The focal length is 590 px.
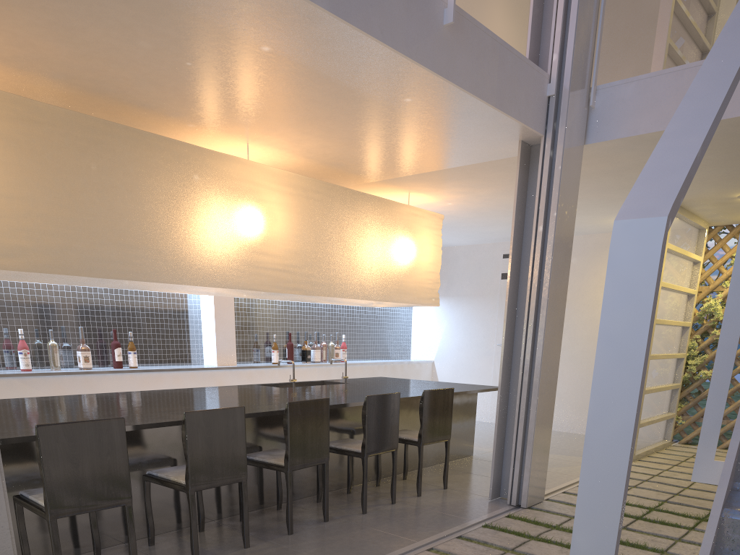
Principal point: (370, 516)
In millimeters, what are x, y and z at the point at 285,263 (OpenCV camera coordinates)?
(-315, -946, 2223)

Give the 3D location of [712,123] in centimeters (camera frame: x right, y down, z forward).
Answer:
(17, -19, 29)

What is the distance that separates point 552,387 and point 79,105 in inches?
68.1

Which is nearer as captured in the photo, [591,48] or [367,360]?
[591,48]

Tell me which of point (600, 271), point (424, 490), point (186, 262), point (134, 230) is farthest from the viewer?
point (600, 271)

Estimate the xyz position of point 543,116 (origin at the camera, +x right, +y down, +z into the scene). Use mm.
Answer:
(543, -1255, 1866)

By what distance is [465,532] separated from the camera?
1929mm

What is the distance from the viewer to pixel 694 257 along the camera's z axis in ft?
10.4

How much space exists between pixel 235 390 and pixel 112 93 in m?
1.07

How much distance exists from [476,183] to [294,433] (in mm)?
1516

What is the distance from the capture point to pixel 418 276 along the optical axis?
9.23 feet

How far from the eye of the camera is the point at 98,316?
9.39ft

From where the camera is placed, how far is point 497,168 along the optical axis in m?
2.28

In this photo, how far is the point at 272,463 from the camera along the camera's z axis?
73.4 inches

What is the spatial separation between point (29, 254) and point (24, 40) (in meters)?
0.47

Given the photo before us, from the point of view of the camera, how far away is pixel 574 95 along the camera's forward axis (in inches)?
72.7

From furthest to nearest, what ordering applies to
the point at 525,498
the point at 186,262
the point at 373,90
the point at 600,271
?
the point at 600,271
the point at 525,498
the point at 186,262
the point at 373,90

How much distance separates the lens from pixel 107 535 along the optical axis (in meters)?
1.72

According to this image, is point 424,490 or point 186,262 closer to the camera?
point 186,262

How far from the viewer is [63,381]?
8.55 feet

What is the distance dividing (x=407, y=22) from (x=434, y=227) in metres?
1.51

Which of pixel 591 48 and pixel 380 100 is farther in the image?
pixel 591 48

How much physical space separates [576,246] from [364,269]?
190cm
